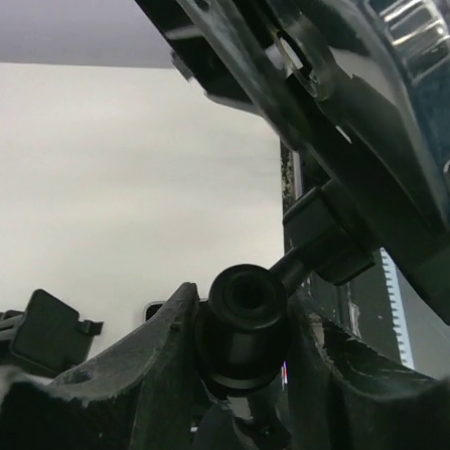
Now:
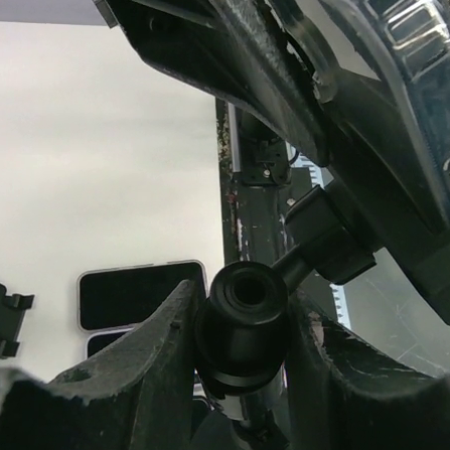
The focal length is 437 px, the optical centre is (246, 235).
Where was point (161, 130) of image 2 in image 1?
[227, 167]
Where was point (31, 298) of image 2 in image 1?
[100, 325]
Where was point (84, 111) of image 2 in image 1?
[155, 148]
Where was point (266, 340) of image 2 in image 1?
on the gripper
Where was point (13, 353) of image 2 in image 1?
hidden
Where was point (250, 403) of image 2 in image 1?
on the gripper
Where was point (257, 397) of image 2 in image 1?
on the gripper
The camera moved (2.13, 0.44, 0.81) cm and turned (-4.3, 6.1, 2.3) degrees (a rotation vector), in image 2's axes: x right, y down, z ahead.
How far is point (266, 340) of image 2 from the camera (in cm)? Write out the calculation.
Same point in image 1: it moves with the camera, so can't triangulate
Depth ≈ 10.7 cm
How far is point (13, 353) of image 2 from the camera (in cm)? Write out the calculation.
Same point in image 1: hidden, so can't triangulate
Depth ≈ 46.2 cm
